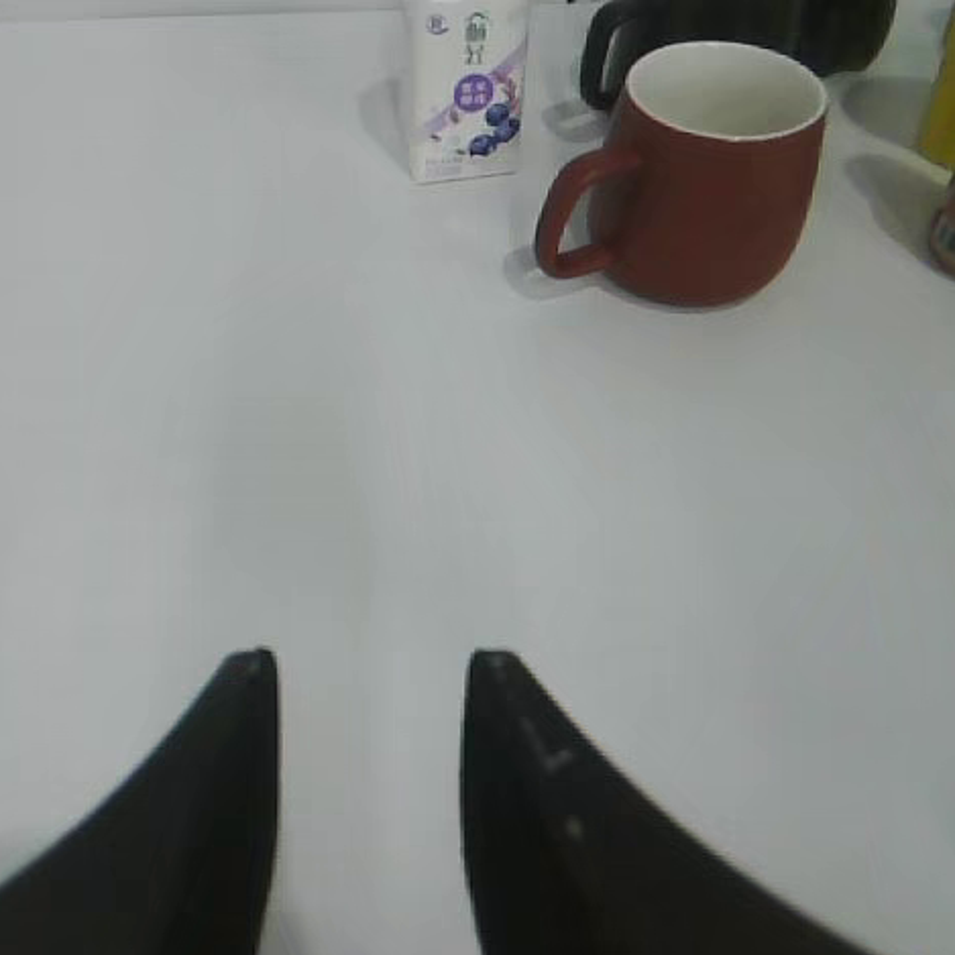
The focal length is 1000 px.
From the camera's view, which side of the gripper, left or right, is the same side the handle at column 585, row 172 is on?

right

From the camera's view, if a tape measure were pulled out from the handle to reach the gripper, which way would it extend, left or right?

left

